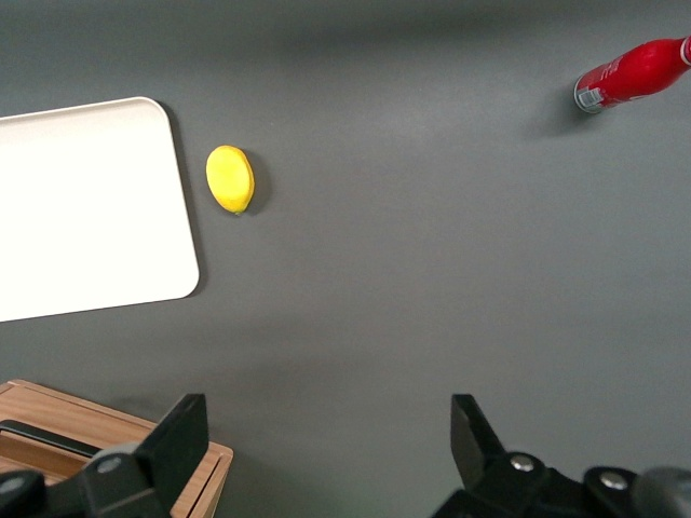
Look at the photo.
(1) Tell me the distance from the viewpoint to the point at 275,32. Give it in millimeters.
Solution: The point at 275,32 sits about 528 mm away.
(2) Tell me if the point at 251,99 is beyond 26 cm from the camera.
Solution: yes
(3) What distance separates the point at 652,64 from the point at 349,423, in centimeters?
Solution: Around 56.4 cm.
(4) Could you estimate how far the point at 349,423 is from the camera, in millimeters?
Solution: Close to 612 mm.
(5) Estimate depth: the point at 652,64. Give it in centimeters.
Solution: The depth is 40.0 cm.
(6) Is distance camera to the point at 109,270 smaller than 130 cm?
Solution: yes
